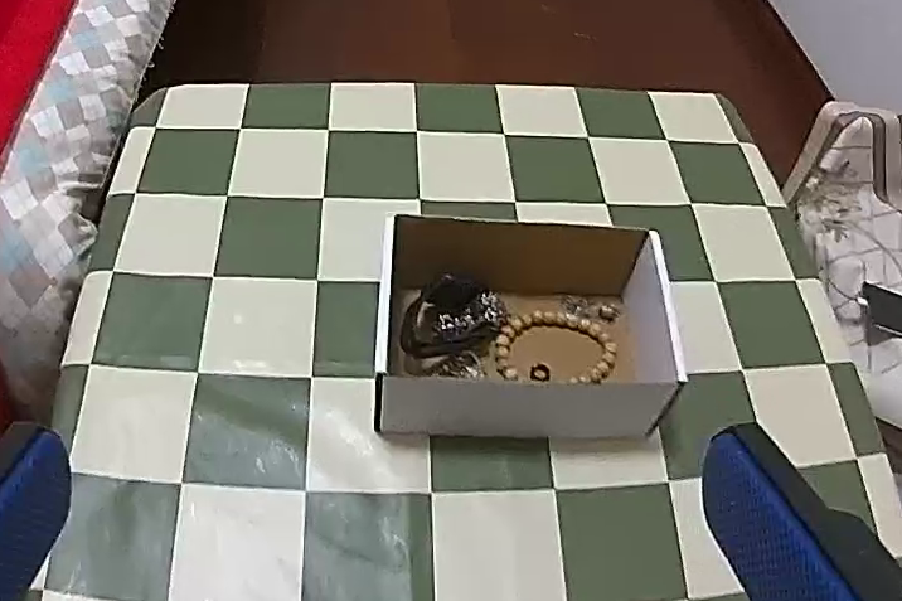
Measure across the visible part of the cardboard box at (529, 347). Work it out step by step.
Real span ~ 14.1 cm
Edge pixels: (526, 438), (534, 223)
Span in the image = sqrt((534 - 526)**2 + (438 - 223)**2) = 215 px
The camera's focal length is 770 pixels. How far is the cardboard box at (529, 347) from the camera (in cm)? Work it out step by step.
Depth = focal length * real span / span in the image = 770 * 14.1 / 215 = 50.5 cm
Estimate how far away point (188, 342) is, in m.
0.510
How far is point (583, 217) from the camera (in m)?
0.602
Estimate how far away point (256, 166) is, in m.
0.628
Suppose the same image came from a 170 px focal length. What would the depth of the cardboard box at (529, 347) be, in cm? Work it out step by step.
Depth = focal length * real span / span in the image = 170 * 14.1 / 215 = 11.1 cm
